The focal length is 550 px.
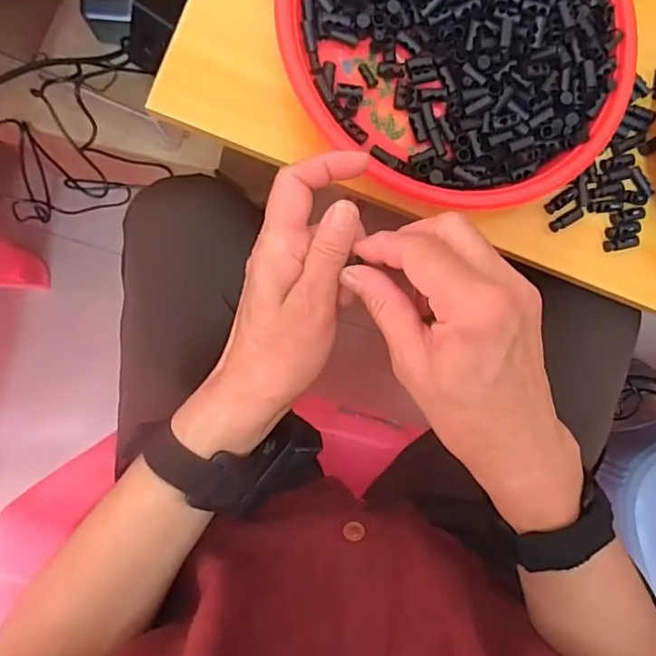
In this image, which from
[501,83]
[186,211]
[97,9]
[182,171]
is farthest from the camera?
[182,171]

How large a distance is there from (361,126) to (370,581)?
0.925 feet

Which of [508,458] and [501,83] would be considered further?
[501,83]

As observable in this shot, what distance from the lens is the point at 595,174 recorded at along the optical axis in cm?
37.4

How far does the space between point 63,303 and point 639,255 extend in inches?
30.41

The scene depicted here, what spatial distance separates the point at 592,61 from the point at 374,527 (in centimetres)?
33.8

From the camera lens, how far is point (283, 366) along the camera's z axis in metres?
0.273

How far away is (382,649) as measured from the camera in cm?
28.2

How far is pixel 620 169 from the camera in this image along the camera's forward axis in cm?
37.3

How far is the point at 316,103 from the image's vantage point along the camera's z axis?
1.115ft

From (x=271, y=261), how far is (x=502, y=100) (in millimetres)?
201

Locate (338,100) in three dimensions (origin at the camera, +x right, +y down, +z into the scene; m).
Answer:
(0.008, -0.150, 0.355)

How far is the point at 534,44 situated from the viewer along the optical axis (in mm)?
336

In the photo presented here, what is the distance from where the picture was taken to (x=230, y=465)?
0.296 metres

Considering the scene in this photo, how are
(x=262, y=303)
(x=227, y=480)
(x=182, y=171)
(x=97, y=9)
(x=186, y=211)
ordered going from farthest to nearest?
(x=182, y=171) → (x=97, y=9) → (x=186, y=211) → (x=227, y=480) → (x=262, y=303)

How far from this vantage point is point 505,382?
23.1 cm

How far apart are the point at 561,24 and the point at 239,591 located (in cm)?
38.9

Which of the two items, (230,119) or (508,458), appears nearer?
(508,458)

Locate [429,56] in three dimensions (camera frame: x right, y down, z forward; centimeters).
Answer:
(6.9, -18.2, 35.6)

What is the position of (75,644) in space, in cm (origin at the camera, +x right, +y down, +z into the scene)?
(-12.3, 15.6, 28.6)

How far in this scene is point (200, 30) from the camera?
35.4 cm

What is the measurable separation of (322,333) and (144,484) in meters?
0.120

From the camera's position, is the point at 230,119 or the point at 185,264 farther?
the point at 185,264
